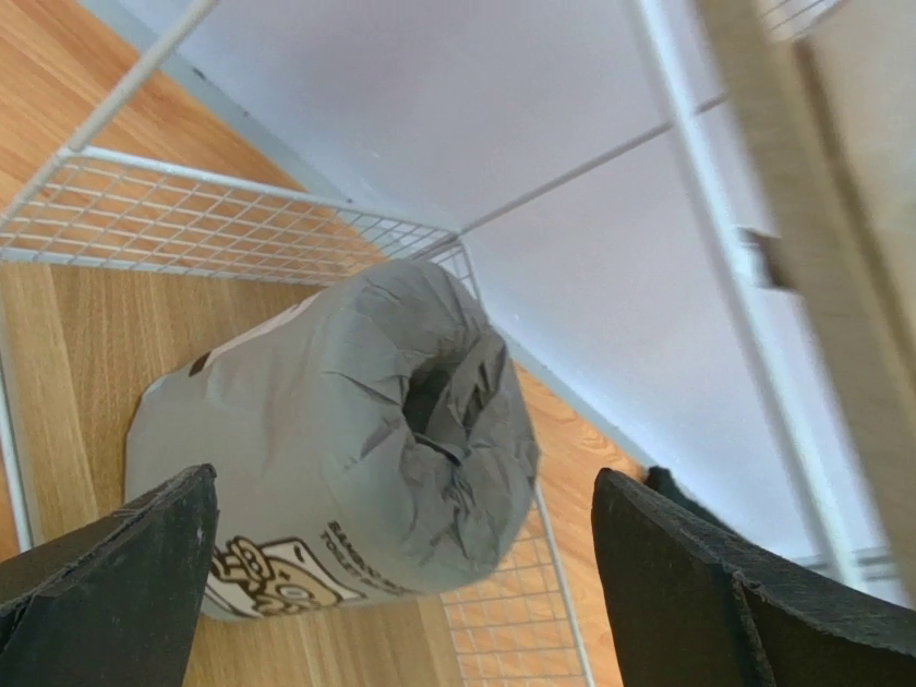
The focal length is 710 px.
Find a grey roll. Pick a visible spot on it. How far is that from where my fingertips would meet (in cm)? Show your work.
Where the fingertips would meet: at (403, 489), depth ~ 14.9 cm
Grey roll: at (350, 410), depth ~ 19.3 cm
Forward = object depth - fingertip depth = 19.3 - 14.9 = 4.4 cm
Right of the fingertips ~ -1.5 cm
Down from the fingertips ~ -1.6 cm
Straight-line distance = sqrt(forward**2 + right**2 + down**2) = sqrt(4.4**2 + (-1.5)**2 + (-1.6)**2) = 4.9 cm
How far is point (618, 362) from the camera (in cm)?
55.4
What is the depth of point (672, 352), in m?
0.541
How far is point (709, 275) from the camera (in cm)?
47.2
